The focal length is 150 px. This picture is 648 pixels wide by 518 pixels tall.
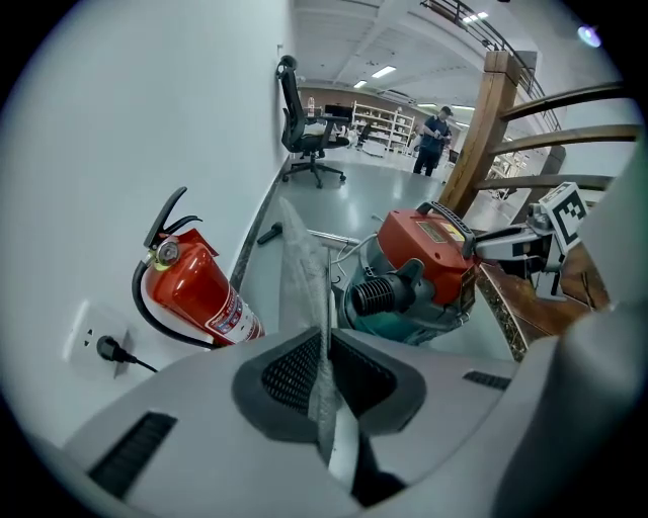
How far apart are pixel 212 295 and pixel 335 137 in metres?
1.478

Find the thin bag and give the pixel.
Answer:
(301, 272)

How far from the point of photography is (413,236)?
0.749ft

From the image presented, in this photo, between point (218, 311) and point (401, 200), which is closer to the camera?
point (218, 311)

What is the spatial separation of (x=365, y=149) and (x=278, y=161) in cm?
414.9

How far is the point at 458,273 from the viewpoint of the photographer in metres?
0.204

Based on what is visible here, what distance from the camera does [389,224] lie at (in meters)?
0.279

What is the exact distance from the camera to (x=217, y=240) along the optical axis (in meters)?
0.454

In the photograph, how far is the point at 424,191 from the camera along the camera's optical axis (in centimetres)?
175.3

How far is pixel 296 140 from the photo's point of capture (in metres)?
1.089

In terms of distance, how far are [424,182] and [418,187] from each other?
0.476 meters

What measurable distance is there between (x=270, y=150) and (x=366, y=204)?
2.972ft

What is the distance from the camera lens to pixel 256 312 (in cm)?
54.2

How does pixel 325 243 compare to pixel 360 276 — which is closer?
pixel 360 276

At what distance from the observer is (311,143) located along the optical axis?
3.711 ft

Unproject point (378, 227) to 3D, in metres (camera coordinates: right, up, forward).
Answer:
(0.377, 0.210, 1.028)

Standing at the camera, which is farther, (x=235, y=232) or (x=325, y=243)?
(x=325, y=243)

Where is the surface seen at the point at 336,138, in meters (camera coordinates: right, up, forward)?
(0.109, 1.054, 1.152)
